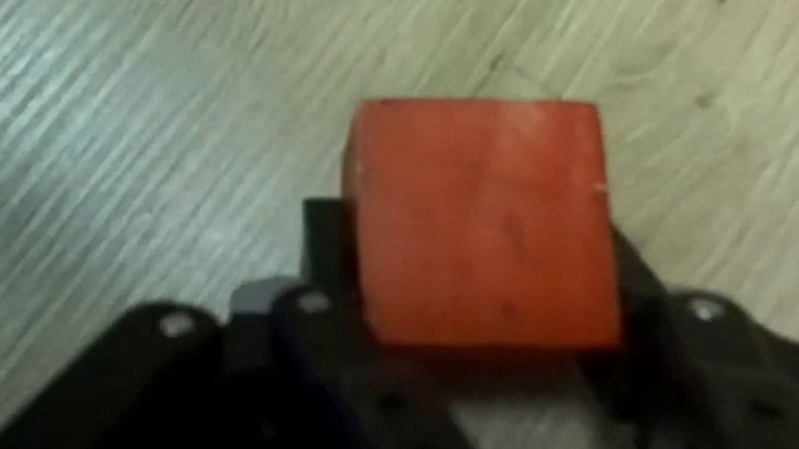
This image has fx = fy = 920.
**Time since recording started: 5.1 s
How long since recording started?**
It has been 5.1 s since recording started.

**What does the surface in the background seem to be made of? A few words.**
Wood or wood-look laminate

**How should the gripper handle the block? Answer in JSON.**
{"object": "block", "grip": "hold by two opposite sides", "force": "firm but moderate", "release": "lower onto a flat surface before opening"}

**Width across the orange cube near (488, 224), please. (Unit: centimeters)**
3.9

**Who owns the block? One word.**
Unknown

